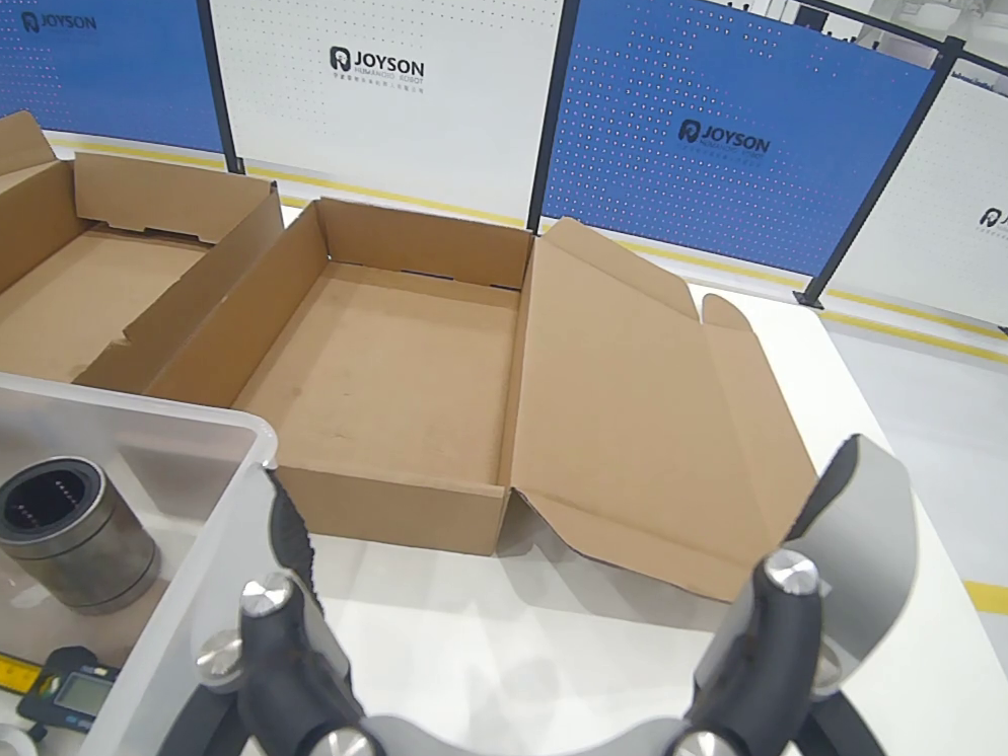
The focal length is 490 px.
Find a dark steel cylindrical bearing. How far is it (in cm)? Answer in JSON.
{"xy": [68, 520], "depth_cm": 20.5}
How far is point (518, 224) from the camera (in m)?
2.403
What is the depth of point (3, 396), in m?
0.217
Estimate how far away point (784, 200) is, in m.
2.155
